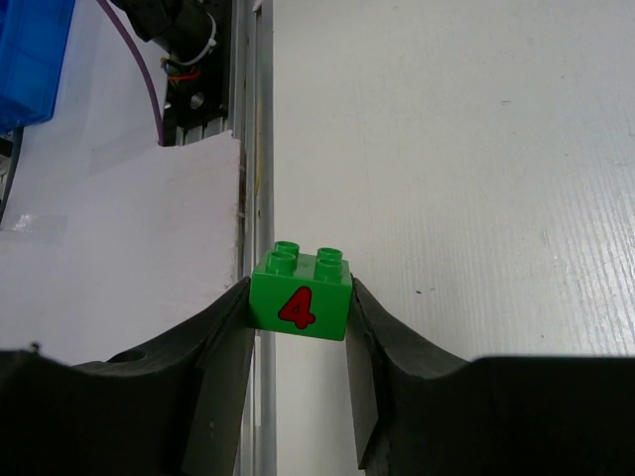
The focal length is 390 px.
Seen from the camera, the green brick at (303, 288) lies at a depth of 12 centimeters.
